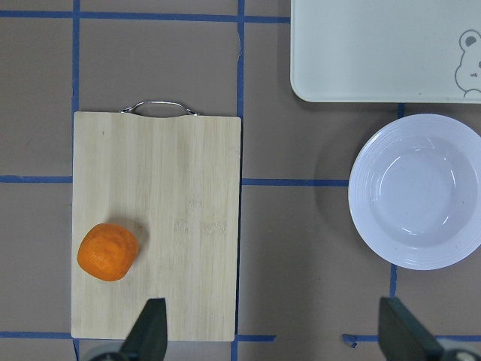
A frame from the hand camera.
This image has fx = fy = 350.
I'm about to grab the orange at (x=109, y=247). How wide is it?
[A] 9.3 inches
[B] 2.7 inches
[C] 5.0 inches
Answer: B
Next, the distance between the orange at (x=109, y=247) and the plate at (x=415, y=195).
[A] 11.1 inches
[B] 17.4 inches
Answer: B
Which one is more in the foreground, the plate at (x=415, y=195) or the orange at (x=109, y=247)?
[A] the orange
[B] the plate
Answer: A
